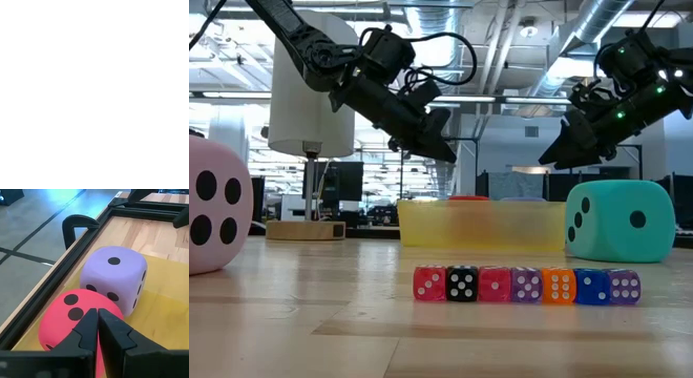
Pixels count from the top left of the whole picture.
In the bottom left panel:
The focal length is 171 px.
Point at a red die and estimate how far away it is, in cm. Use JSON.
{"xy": [69, 312], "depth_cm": 18.5}
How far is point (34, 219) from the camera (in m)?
2.564
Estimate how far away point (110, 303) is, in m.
0.191
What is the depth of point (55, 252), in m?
1.895
